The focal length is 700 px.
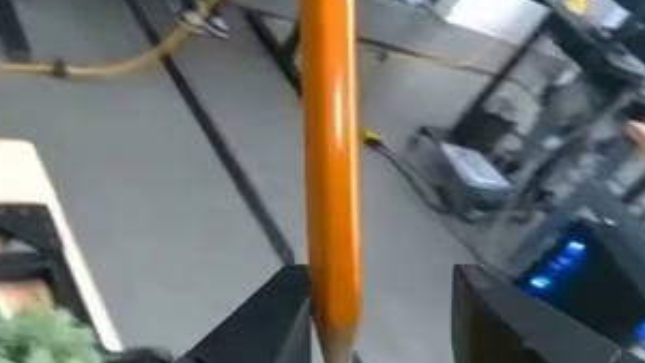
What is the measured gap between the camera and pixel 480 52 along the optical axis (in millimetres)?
5312

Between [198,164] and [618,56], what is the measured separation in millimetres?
1682

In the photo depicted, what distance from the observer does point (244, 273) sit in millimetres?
2104

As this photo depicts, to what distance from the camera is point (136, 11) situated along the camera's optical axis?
290.6cm

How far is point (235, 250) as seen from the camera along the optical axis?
2.152 meters

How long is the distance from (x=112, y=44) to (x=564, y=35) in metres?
1.876

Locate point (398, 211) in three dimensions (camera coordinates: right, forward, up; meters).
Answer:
(0.321, 2.931, -0.124)

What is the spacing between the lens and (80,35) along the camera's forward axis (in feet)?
8.297

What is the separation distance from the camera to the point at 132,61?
2.603 m

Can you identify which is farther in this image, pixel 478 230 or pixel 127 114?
pixel 478 230

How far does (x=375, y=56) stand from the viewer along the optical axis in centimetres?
410.0

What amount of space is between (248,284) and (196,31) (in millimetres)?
1413

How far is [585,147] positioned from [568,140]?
0.079 metres

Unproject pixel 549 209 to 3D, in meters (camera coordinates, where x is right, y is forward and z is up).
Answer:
(1.069, 3.279, -0.130)

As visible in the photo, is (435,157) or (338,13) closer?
(338,13)

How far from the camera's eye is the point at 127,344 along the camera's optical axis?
1.676 meters

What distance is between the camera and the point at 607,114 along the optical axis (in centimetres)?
295.6

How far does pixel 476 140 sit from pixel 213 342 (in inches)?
137.63

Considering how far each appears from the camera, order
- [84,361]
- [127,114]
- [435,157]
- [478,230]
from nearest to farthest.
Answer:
[84,361] → [127,114] → [478,230] → [435,157]

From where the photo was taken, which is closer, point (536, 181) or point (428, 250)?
point (428, 250)

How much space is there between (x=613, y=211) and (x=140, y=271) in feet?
5.973

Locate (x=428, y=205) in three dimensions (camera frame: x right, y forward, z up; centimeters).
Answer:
(47.8, 312.9, -10.4)

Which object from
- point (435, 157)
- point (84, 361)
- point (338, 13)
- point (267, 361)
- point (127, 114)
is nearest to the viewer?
point (267, 361)
